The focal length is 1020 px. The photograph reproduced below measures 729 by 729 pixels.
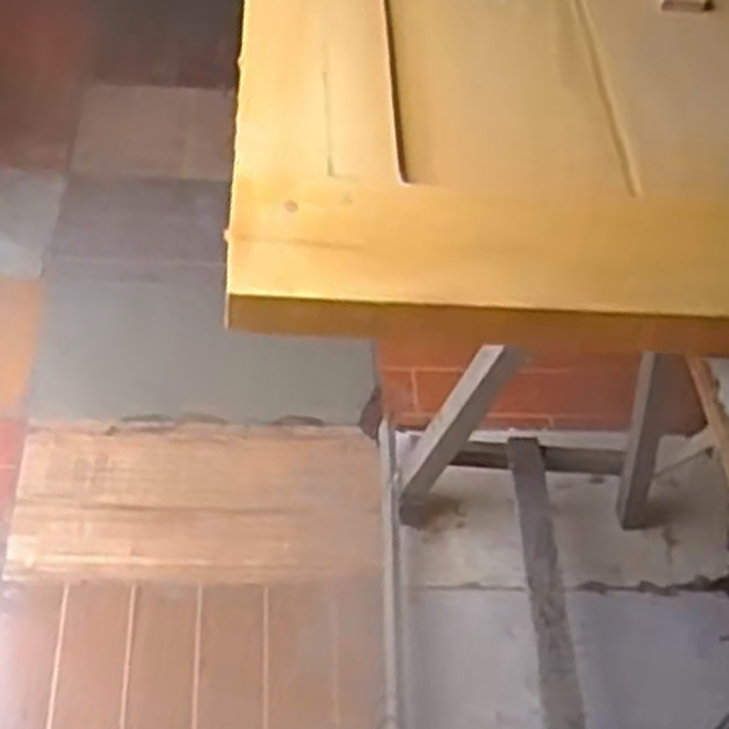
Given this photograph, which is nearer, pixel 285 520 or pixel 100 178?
pixel 285 520

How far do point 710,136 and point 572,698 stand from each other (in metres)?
0.79

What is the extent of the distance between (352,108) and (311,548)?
3.048ft

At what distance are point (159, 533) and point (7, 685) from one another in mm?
317

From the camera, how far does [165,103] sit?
2.23 metres

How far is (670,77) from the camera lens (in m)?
0.91

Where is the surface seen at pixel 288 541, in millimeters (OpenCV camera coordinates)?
(-122, 283, 1613)

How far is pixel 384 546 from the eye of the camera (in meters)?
1.57

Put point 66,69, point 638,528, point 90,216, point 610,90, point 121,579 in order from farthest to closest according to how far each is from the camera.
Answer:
1. point 66,69
2. point 90,216
3. point 638,528
4. point 121,579
5. point 610,90

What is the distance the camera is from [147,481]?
1644 millimetres

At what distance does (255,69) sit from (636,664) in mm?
1070

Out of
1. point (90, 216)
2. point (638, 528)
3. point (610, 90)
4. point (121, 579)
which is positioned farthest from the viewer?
point (90, 216)

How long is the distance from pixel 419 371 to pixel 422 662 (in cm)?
53.5

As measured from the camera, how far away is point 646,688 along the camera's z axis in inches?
58.46

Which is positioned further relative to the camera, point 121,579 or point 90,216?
point 90,216

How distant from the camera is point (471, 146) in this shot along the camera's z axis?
0.82 m

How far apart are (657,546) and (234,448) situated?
71.4cm

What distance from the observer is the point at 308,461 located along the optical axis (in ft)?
5.55

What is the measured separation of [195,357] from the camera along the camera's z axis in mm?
1816

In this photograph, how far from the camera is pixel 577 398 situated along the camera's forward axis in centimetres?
181.3

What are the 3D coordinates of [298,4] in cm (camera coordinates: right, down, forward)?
(-5.9, -32.1, 91.0)

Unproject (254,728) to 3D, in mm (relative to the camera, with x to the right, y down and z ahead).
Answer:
(-160, 527, 1456)

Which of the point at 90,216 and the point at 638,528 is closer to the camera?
the point at 638,528
